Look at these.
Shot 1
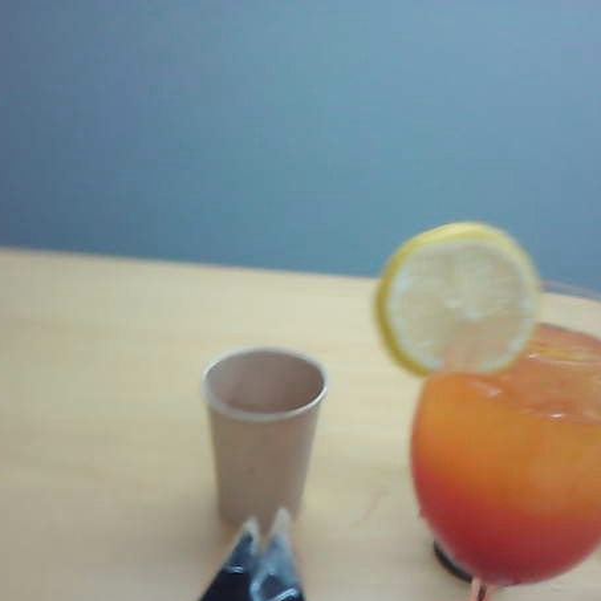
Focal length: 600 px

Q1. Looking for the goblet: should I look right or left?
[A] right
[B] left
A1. A

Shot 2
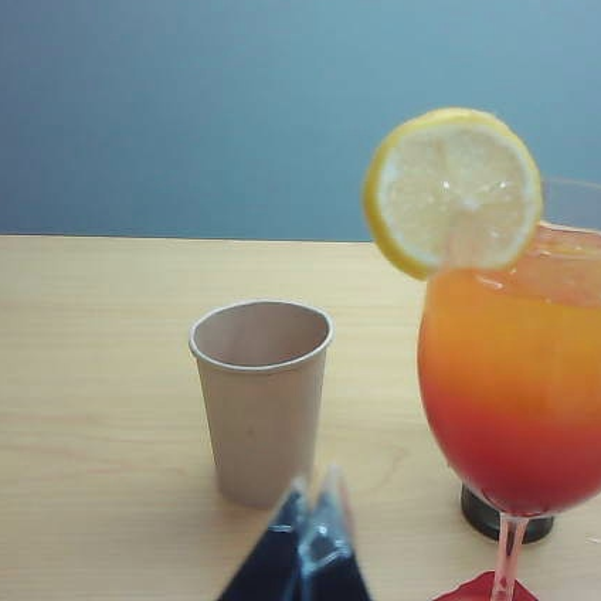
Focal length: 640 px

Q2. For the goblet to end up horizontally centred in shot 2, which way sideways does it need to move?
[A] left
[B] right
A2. A

